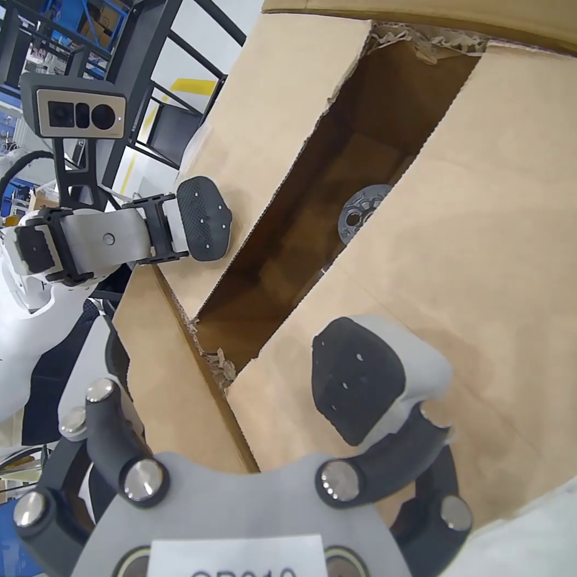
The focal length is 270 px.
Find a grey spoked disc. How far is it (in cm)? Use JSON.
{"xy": [358, 213], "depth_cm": 23.2}
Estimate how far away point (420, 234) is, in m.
0.11
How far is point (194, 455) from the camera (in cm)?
18.1
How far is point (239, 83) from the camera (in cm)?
20.1
